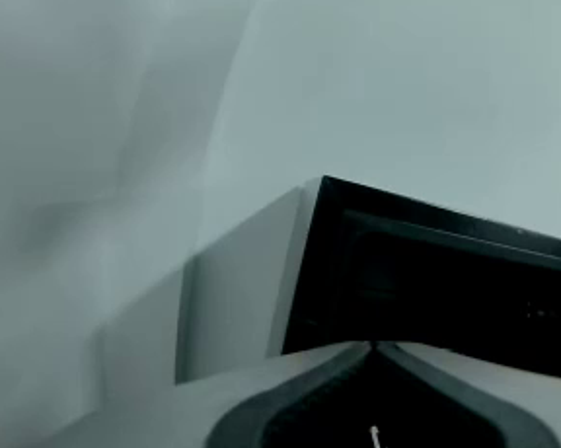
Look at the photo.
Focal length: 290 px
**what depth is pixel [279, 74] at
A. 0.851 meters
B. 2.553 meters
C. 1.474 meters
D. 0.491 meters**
D

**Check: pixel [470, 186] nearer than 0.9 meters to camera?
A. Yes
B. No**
A

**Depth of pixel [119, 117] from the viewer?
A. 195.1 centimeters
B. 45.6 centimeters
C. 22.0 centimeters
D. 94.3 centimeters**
B

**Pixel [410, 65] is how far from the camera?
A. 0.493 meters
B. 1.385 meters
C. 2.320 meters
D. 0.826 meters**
A

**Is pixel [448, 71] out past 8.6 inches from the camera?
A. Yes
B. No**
A

